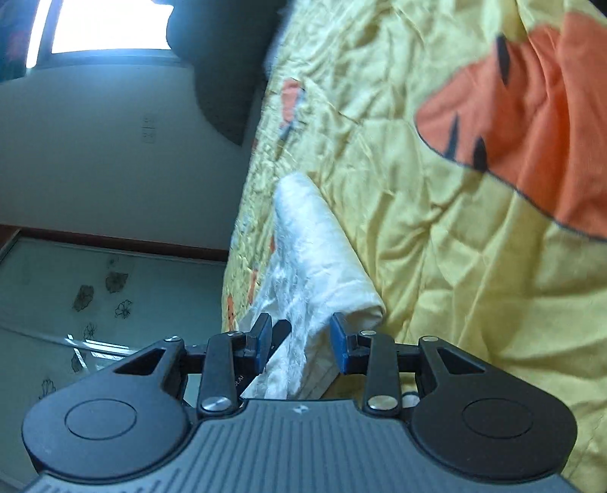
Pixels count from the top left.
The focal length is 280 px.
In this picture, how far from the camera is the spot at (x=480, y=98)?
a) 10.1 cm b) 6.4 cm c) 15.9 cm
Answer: a
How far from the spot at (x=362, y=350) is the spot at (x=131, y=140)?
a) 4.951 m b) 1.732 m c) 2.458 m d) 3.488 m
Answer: b
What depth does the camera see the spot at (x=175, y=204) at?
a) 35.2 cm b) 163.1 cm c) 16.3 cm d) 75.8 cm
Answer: b
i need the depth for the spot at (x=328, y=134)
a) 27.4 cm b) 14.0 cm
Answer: a
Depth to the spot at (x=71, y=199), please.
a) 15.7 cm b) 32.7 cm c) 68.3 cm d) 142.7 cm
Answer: d
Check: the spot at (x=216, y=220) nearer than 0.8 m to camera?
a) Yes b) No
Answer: b
